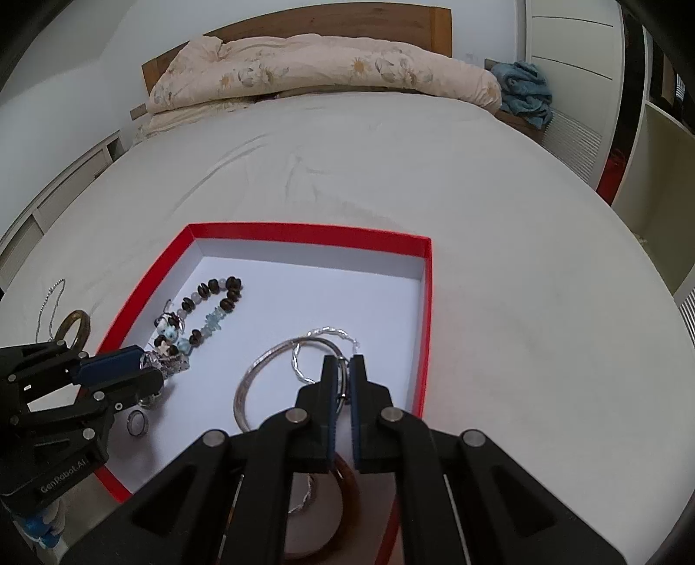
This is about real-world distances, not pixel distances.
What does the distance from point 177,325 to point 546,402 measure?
0.844ft

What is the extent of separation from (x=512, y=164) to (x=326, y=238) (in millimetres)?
380

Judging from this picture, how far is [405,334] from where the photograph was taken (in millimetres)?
155

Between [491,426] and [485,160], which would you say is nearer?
[491,426]

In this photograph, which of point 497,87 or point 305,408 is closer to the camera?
point 305,408

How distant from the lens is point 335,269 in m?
0.193

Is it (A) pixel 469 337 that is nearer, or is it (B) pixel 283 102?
(A) pixel 469 337

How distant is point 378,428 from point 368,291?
0.115 m

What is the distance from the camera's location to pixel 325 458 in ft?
0.198

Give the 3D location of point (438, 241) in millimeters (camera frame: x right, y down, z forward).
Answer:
(81, -44, 218)

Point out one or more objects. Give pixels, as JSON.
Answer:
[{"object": "beaded bracelet", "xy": [213, 304]}, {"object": "red box", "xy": [428, 304]}, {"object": "silver bangle", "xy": [256, 370]}]

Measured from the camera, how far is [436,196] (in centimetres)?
26.7

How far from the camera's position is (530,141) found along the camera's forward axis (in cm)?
46.3

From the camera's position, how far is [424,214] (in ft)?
0.806

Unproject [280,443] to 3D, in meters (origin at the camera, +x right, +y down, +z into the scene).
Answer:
(-0.017, 0.039, 0.060)

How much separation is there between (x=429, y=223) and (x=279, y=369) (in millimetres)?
183

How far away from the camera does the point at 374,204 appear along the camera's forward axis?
26.0 centimetres

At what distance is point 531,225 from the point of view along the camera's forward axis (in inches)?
9.20
